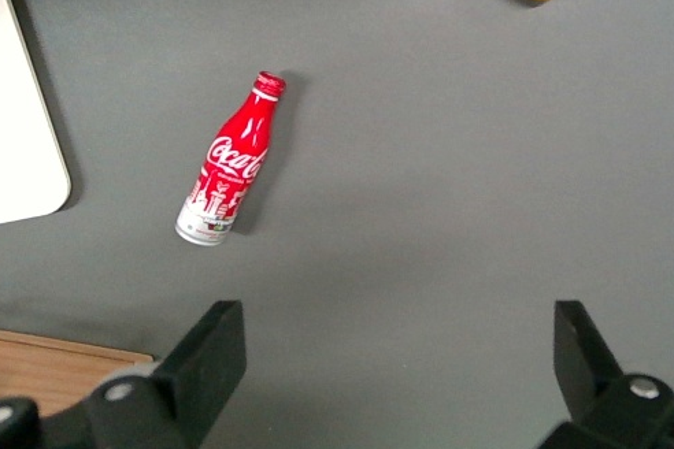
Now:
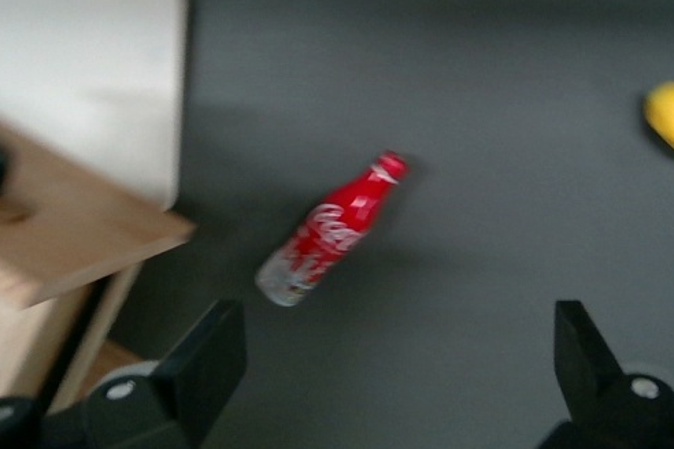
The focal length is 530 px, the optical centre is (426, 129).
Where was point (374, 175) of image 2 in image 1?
[257, 99]
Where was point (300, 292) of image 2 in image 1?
[220, 229]
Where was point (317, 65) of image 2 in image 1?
[165, 9]
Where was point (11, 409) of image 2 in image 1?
on the gripper
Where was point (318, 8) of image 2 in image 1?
out of view
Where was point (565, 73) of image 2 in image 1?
out of view
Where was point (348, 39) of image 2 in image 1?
out of view
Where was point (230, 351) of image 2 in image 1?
on the gripper
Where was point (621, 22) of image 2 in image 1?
out of view
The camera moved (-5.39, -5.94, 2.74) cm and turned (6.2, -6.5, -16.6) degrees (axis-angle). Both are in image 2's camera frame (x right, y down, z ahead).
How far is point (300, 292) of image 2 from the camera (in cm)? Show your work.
Match in image 1: (220, 229)
Lens distortion: small
Corrected for the turn = (220, 229) rotated by (-6.2, 6.5, 16.6) degrees = (255, 230)
Disparity in y = 230 - 292 = -62 px
Pixels from centre = 230 - 129 = 101 px
Depth = (focal length * move down - pixels from centre * move ahead) / disparity = (530 * (-5.94) - 101 * 2.74) / (-62) = (-3148.2 - 276.74) / (-62) = -3424.94 / (-62) = 55.2 cm
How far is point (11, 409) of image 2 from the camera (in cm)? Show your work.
Match in image 1: it moves with the camera, so can't triangulate
Depth by eye ~ 9.2 cm
